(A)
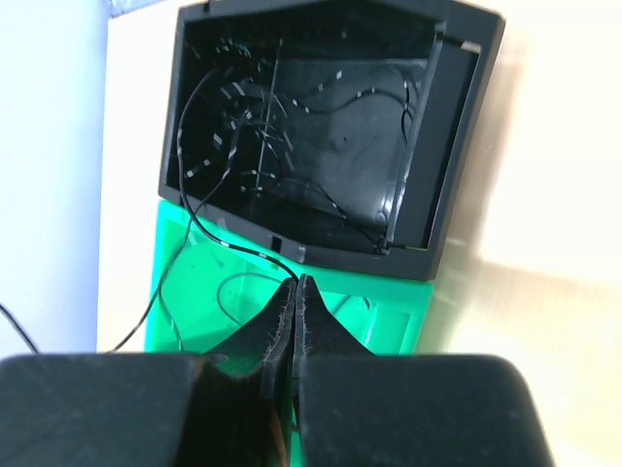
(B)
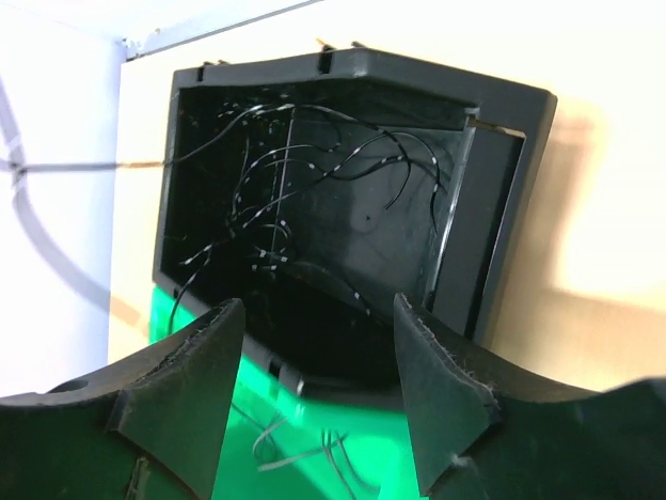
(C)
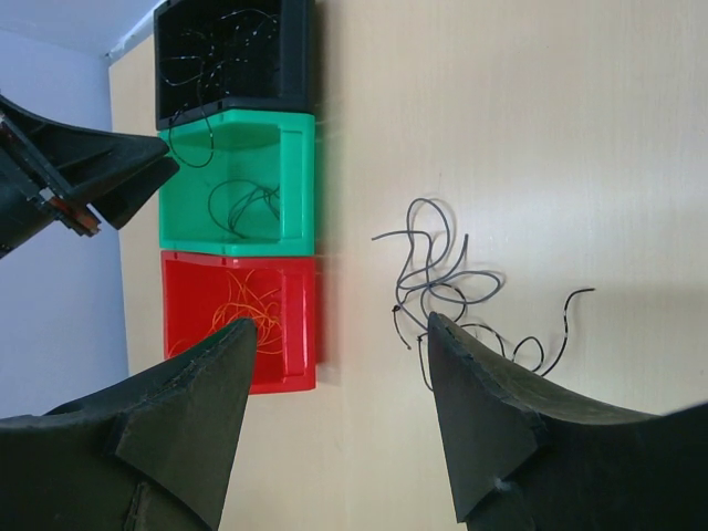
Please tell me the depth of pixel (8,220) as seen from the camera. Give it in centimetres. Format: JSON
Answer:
{"answer_cm": 31.7}
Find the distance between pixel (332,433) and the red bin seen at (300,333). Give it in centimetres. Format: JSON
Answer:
{"answer_cm": 10.8}
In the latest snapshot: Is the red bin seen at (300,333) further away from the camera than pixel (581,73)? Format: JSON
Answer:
{"answer": true}
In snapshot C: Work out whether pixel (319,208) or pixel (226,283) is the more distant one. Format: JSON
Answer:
{"answer": "pixel (226,283)"}
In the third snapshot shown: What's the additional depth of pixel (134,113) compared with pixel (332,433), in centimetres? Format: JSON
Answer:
{"answer_cm": 24.4}
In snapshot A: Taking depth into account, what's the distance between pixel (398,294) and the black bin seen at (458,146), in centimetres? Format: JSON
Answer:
{"answer_cm": 7.2}
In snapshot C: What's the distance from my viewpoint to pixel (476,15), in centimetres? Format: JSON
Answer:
{"answer_cm": 29.3}
